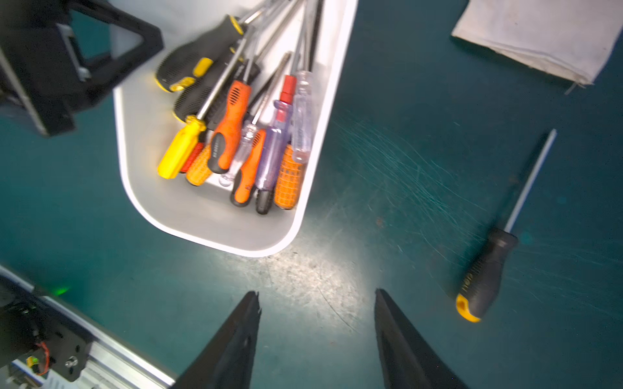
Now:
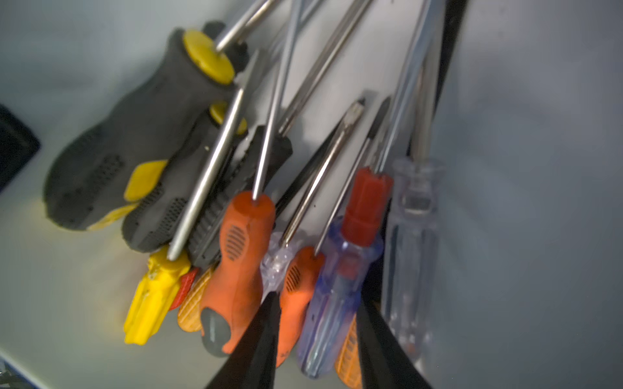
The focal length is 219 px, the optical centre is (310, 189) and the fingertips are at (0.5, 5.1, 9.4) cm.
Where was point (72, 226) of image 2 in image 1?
[164, 85]
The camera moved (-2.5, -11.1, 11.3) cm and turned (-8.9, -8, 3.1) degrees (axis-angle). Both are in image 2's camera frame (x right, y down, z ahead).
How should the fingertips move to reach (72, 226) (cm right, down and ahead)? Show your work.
In image 1: (164, 85)
Lens distortion: small, but non-square pixels can throw off triangulation
Estimated depth ≈ 7.7 cm
Right of the camera = (x - centre x) × depth / focal length = (72 - 310) × 7.7 / 219 = -8.4 cm
Down from the camera = (y - centre y) × depth / focal length = (226 - 189) × 7.7 / 219 = 1.3 cm
Offset = (right, down, depth) - fingertips = (-8.4, 1.3, 7.7) - (0.5, 5.1, 9.4) = (-8.9, -3.8, -1.7) cm
Between the fingers? no
